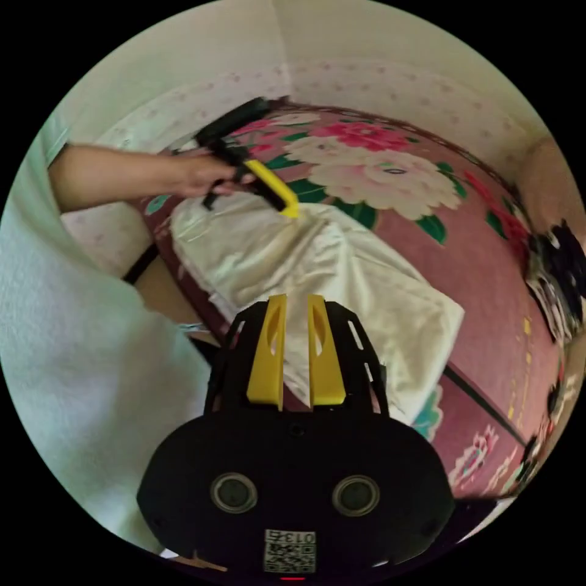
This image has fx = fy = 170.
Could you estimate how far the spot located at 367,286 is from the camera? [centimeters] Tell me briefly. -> 34.6 centimeters or so.
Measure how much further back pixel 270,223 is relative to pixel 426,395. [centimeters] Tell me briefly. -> The gap is 18.5 centimeters.
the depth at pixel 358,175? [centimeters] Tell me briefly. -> About 54.1 centimeters.
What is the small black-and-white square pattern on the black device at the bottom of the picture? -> A QR code label
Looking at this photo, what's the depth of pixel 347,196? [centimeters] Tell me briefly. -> Its depth is about 48.7 centimeters.
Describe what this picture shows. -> A fisheye view from a black gripper with yellow jaws shows a pale piece of fabric lying on a pink surface with a large flower pattern, while a person's hand holds another black and yellow tool over the fabric.
